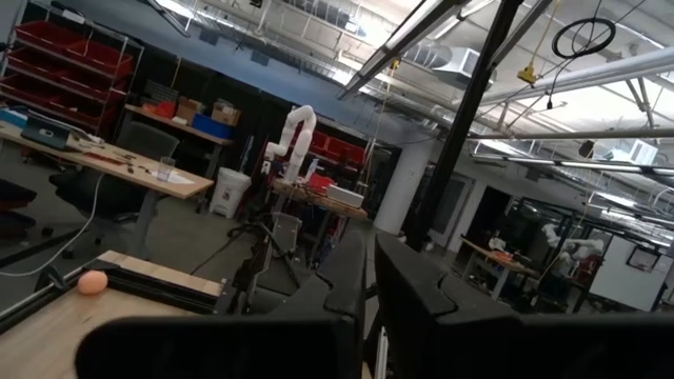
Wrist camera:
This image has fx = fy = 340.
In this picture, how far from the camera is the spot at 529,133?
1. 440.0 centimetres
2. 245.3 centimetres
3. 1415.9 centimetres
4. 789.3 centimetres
1
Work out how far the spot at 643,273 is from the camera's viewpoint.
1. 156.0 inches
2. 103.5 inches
1
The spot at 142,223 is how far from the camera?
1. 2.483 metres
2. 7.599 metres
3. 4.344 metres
1
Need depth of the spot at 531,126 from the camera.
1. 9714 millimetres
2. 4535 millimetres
2
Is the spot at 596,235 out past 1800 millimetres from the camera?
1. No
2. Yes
2
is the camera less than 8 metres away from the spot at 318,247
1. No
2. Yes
2
